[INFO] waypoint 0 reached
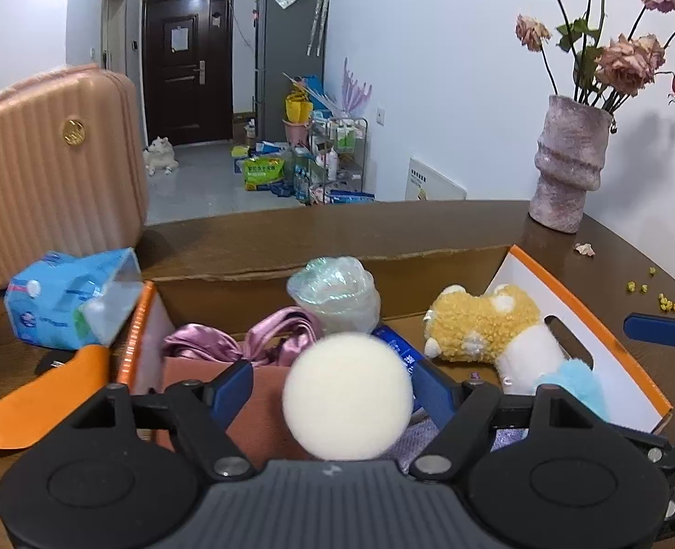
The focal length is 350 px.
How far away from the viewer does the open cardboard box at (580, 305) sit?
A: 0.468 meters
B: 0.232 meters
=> B
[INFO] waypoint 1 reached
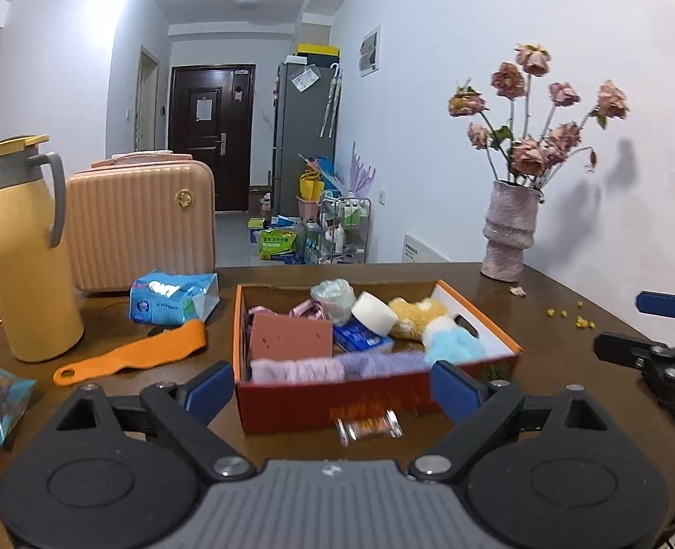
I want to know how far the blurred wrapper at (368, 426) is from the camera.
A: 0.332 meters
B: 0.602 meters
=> A
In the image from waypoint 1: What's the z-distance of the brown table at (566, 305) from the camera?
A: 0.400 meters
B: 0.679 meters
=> B
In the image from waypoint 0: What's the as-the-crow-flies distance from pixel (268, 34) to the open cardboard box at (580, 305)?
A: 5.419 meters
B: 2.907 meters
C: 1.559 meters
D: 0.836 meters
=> B
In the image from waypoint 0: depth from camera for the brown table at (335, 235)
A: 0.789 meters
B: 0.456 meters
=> B
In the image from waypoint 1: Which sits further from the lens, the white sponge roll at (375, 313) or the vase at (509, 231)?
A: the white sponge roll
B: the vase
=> B
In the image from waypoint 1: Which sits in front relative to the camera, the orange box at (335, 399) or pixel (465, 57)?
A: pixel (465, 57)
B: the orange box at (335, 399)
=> B
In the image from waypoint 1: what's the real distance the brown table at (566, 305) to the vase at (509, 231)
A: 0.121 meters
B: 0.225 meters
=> B
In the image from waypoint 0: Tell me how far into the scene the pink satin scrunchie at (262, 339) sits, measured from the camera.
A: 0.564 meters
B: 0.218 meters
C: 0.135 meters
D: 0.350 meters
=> B
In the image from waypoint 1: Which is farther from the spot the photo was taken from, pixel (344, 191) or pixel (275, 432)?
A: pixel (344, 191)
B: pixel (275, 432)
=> A
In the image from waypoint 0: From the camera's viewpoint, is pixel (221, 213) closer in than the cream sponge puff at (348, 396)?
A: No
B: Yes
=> A
